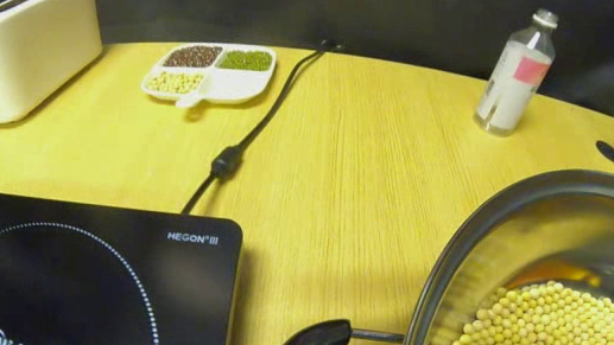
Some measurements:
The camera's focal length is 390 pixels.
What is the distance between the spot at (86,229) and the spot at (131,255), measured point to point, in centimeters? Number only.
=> 4.5
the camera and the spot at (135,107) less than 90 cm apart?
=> yes
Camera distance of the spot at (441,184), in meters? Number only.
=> 0.356
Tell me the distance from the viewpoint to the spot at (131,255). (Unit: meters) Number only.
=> 0.214
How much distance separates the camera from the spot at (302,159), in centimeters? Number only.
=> 36.8
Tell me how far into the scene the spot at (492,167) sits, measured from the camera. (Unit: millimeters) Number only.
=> 383
